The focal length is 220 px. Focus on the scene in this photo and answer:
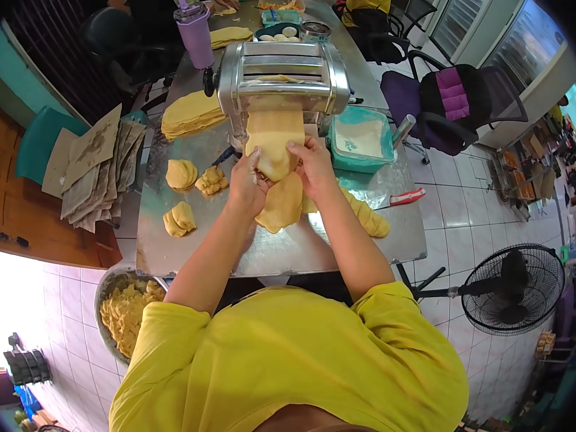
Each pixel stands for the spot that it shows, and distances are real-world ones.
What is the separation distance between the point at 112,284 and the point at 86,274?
734 mm

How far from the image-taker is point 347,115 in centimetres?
48.2

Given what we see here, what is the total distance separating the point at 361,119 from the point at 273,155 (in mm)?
272

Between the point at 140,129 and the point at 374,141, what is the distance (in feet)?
2.861

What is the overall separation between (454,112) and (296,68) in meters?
0.837

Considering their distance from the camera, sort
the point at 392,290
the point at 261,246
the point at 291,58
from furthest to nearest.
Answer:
the point at 261,246 > the point at 291,58 > the point at 392,290

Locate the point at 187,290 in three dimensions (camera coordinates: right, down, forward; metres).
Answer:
(-0.154, 0.115, 0.302)

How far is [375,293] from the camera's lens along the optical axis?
0.994ft

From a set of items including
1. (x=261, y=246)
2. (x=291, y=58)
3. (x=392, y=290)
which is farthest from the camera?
(x=261, y=246)

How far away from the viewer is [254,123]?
1.218 feet

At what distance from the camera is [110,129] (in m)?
0.600

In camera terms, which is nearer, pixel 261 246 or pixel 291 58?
pixel 291 58

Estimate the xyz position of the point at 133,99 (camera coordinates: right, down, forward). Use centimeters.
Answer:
(-118.0, -91.5, 122.6)

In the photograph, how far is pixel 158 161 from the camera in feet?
1.606

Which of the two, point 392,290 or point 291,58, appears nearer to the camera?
point 392,290

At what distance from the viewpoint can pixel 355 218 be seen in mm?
354

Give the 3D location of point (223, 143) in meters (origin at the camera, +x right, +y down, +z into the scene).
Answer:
(-0.159, -0.181, 0.512)

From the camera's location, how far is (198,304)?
12.02 inches

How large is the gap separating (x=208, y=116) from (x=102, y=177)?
0.454 meters

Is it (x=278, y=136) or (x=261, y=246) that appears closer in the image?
(x=278, y=136)

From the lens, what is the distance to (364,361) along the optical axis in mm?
173

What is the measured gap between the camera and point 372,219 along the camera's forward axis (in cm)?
44.8

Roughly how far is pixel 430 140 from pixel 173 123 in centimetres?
102.7
